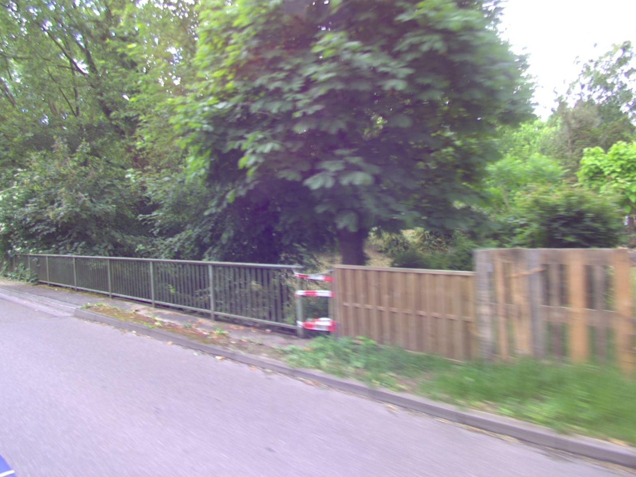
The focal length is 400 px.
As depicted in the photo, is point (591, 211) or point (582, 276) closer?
point (582, 276)

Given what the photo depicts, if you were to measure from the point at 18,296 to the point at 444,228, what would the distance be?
11.1m

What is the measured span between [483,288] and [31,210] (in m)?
15.7

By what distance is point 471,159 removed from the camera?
19.3ft

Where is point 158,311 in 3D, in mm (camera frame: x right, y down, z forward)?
(-6711, 2979, 16549)

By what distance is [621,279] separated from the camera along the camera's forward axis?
3.54 m

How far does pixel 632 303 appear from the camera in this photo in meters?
3.52

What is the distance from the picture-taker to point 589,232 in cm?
680

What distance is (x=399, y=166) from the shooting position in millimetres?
5419

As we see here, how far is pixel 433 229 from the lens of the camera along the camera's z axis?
225 inches

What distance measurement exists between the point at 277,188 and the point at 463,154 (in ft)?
9.35

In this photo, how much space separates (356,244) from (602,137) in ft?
73.9

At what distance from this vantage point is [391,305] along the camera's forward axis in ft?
54.4

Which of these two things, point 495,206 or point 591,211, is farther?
point 591,211

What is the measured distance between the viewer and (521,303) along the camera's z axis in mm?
3983

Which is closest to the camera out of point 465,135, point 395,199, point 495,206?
point 395,199

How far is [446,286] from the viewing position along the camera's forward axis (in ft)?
14.5

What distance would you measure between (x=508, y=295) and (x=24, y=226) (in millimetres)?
15404

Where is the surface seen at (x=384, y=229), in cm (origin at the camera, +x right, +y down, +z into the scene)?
(92, -12, 568)

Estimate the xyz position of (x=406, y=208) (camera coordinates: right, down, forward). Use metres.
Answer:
(1.10, -0.36, 5.11)

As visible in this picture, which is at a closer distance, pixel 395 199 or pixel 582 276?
pixel 582 276

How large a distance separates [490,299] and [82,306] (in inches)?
317

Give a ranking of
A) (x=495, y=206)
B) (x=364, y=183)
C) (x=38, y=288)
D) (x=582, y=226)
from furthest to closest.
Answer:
1. (x=38, y=288)
2. (x=582, y=226)
3. (x=495, y=206)
4. (x=364, y=183)
